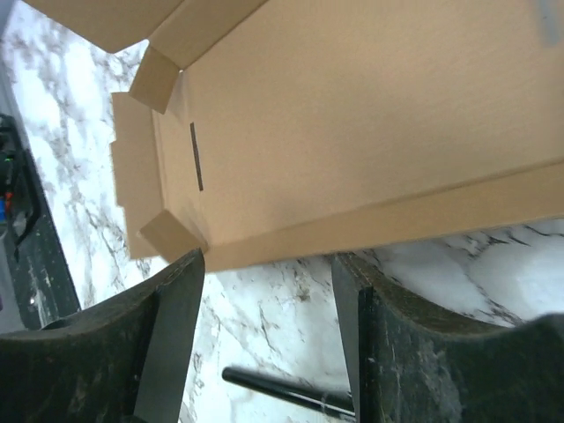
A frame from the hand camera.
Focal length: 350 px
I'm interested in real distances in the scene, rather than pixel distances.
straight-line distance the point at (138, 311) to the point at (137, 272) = 233 millimeters
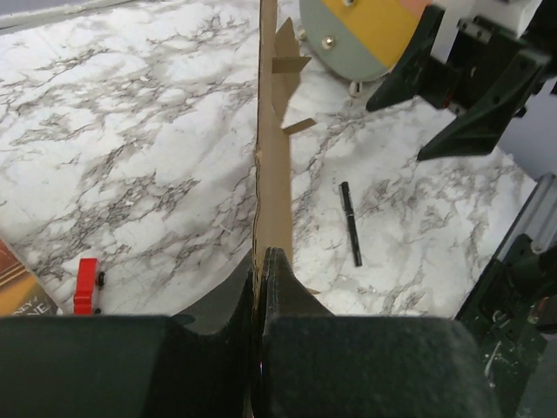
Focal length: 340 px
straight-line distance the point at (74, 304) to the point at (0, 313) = 66 millimeters
